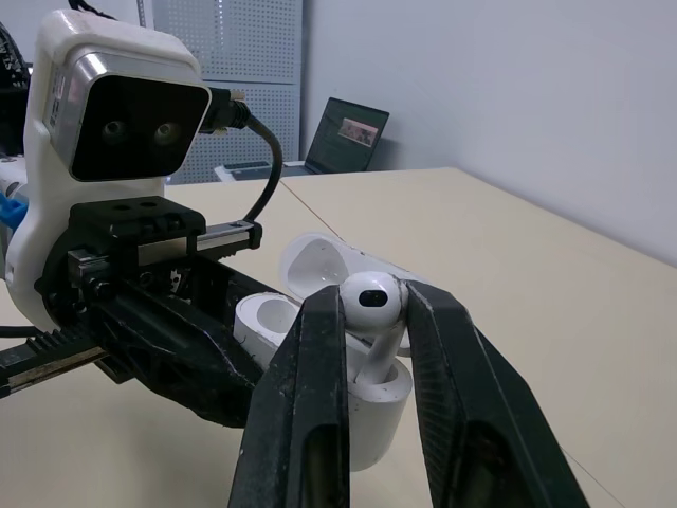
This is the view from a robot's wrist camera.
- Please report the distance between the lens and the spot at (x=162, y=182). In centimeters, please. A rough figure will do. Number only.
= 16
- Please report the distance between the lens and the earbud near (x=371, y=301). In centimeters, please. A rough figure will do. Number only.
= 9
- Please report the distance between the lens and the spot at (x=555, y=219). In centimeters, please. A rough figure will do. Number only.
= 69
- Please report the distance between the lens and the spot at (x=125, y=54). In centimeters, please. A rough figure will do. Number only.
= 11
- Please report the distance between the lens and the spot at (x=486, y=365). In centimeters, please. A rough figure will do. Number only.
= 7
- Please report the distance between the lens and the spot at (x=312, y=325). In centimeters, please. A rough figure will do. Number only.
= 8
